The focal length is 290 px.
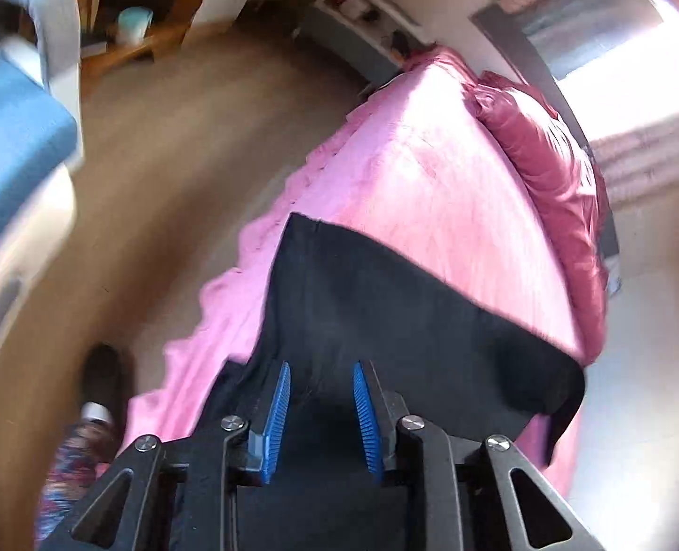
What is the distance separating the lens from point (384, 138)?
33.5cm

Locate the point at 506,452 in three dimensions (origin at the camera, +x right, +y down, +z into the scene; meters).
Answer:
(0.046, 0.047, 0.058)

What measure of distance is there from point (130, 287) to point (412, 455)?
1.929 ft

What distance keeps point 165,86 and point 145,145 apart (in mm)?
251

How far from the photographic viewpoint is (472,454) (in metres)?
0.064

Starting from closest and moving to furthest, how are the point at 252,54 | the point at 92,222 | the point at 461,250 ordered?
the point at 461,250, the point at 92,222, the point at 252,54

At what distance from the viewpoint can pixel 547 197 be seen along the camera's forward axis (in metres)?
0.749

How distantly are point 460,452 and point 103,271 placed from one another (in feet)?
2.046

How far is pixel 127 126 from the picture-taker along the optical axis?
517 millimetres

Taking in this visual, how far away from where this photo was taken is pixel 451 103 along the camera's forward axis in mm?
570

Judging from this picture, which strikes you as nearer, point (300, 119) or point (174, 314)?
point (174, 314)

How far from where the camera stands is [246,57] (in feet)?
2.695

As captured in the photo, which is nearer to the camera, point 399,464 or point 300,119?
point 399,464

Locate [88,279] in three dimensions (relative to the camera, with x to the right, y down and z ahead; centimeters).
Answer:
(-48.7, 0.0, 41.0)

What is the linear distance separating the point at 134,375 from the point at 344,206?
1.619 feet

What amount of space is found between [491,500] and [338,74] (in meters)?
1.456

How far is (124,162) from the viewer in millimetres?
502

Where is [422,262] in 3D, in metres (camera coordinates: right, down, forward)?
(0.084, -0.014, 0.286)

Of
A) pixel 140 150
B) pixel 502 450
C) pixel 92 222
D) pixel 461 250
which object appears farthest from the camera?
pixel 140 150

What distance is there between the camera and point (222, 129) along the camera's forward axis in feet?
2.248

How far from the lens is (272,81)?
2.803ft

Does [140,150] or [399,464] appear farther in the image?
[140,150]

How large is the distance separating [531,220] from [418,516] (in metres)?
0.827
